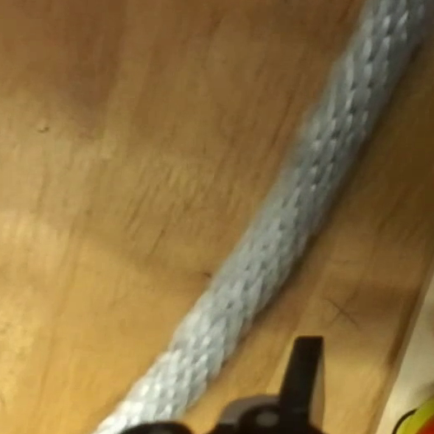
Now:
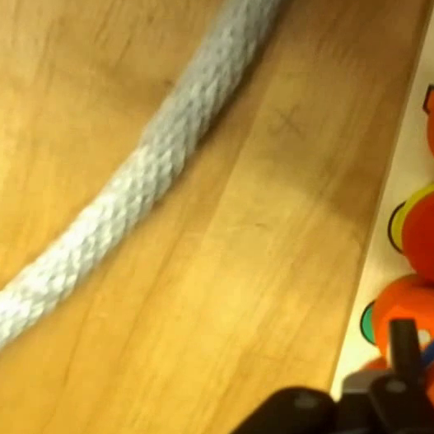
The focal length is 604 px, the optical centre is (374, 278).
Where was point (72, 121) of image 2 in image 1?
[97, 318]
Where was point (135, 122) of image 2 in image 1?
[168, 317]
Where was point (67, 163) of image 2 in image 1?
[89, 363]
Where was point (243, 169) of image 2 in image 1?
hidden
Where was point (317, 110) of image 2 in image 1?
[377, 299]
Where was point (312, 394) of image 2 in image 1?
on the gripper
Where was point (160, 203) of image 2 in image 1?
[193, 409]
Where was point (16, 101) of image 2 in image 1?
[35, 298]
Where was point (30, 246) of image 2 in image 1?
out of view
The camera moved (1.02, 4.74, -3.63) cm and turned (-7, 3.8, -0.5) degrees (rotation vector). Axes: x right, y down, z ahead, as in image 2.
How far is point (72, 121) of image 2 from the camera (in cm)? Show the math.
In image 1: (97, 318)
Lens distortion: small
Without the rotation = (97, 318) rotated by (7, -3.8, 0.5) degrees = (47, 242)
Parallax in y = 242 - 121 = 121 px
Pixels from centre = 242 - 278 = -36 px
Depth = (focal length · move down - pixels from centre · move ahead) / parallax = (604 · 4.74 - (-36) · (-3.63)) / 121 = (2862.96 - 130.68) / 121 = 2732.28 / 121 = 22.6 cm
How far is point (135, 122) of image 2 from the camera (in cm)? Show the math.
In image 1: (168, 317)
Lens distortion: small
Without the rotation = (168, 317) rotated by (7, -3.8, 0.5) degrees = (122, 241)
Parallax in y = 241 - 122 = 119 px
Pixels from centre = 241 - 278 = -37 px
Depth = (focal length · move down - pixels from centre · move ahead) / parallax = (604 · 4.74 - (-37) · (-3.63)) / 119 = (2862.96 - 134.31) / 119 = 2728.65 / 119 = 22.9 cm
